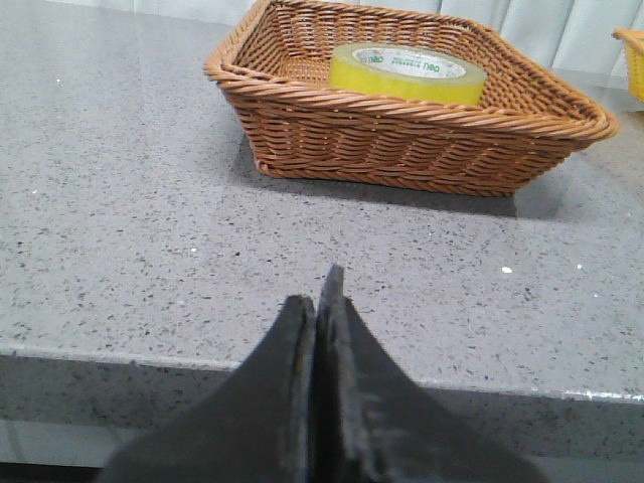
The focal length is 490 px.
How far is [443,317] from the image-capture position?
0.219 meters

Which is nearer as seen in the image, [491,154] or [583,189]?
[491,154]

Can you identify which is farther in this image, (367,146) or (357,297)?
(367,146)

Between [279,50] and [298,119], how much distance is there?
0.892ft

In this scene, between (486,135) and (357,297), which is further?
(486,135)

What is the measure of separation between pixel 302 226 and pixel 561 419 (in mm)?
149

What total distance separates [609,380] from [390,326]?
0.088 meters

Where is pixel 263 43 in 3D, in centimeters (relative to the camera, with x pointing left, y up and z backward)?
(5.2, 15.4, -43.4)

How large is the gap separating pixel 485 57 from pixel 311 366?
448 mm

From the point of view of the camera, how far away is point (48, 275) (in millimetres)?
212

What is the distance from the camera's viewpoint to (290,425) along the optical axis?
0.198ft

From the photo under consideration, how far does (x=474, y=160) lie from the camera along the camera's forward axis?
29.5 centimetres

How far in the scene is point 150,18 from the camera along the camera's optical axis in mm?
699

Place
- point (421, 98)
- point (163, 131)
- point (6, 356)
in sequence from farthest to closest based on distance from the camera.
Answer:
point (163, 131)
point (421, 98)
point (6, 356)

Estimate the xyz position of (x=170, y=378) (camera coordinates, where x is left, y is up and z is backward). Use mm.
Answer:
(56, -58, -181)

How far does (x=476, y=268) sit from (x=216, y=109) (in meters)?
0.259

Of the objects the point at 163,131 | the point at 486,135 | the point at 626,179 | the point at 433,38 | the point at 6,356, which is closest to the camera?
the point at 6,356

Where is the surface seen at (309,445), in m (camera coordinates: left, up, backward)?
(0.002, -0.038, -0.083)

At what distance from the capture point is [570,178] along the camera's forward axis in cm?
37.6

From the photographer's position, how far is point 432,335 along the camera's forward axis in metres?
0.208

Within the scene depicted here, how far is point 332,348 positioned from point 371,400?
0.85 inches

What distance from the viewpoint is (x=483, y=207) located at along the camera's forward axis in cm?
31.5

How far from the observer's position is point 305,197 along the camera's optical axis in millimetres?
298
